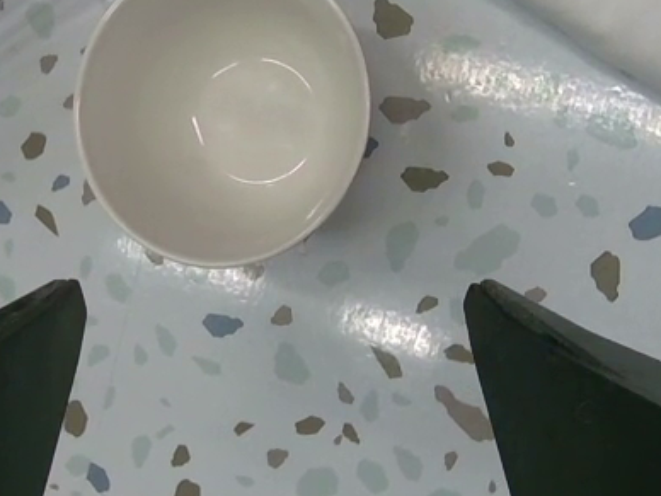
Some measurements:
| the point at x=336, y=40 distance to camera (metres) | 0.25 |
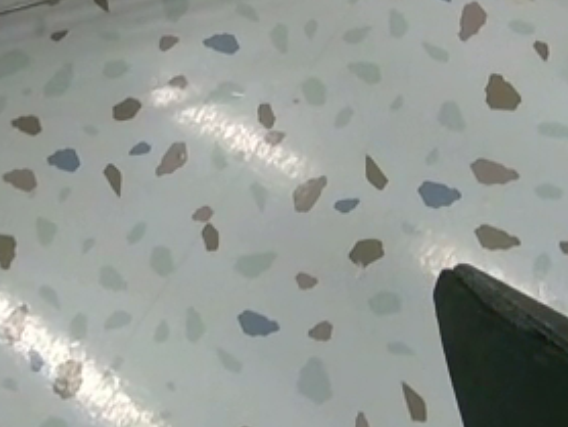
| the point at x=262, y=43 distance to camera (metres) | 0.41 |
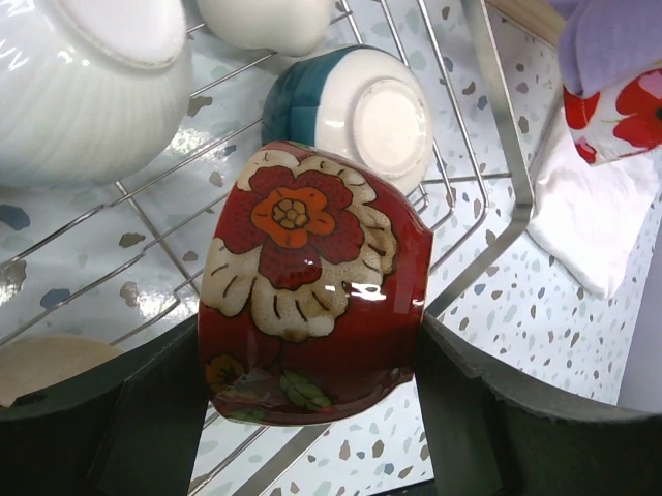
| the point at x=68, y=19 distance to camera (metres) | 0.12 |
